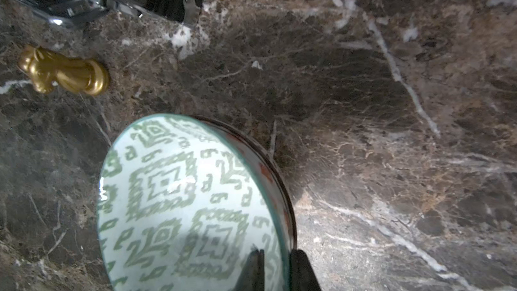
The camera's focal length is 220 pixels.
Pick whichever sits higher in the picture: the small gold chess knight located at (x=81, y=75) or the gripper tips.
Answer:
The small gold chess knight located at (x=81, y=75) is higher in the picture.
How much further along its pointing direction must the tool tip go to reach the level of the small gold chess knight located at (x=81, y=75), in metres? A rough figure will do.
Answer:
Roughly 0.11 metres.
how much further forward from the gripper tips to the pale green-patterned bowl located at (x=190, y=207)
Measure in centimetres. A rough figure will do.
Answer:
Approx. 5 centimetres.
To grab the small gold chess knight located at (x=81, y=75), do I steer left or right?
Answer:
Left, that's it.
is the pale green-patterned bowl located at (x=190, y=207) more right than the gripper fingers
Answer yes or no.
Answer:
No.
